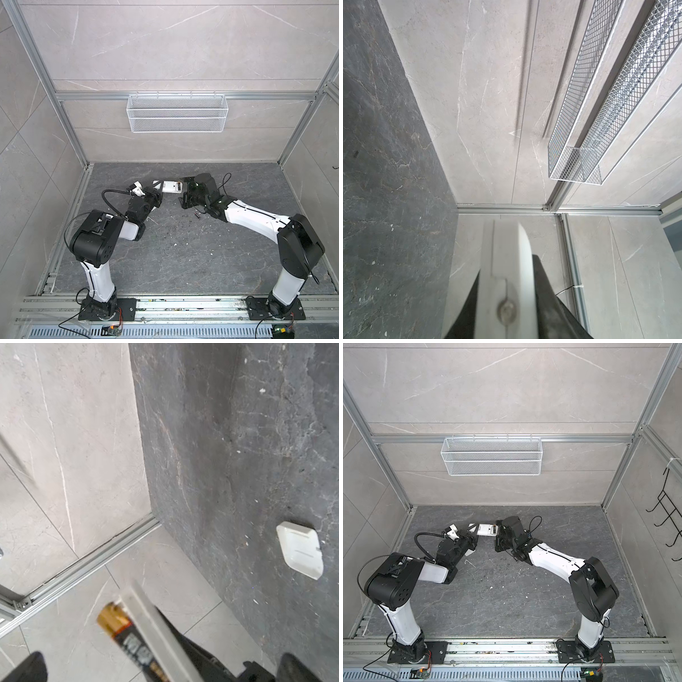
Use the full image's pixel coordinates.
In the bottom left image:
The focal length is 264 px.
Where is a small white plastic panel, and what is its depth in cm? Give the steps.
Location: (299, 548)
Edge pixels: (283, 555), (319, 545)
Size in the image = √((319 − 283)² + (555 − 545)²) = 37 px
Physical size ≈ 3.8 cm
Depth = focal length × physical size ÷ size in the image = 264 × 3.8 ÷ 37 = 27.1 cm
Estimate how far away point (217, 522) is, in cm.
41.4
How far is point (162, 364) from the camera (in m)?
0.32
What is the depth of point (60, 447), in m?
0.45
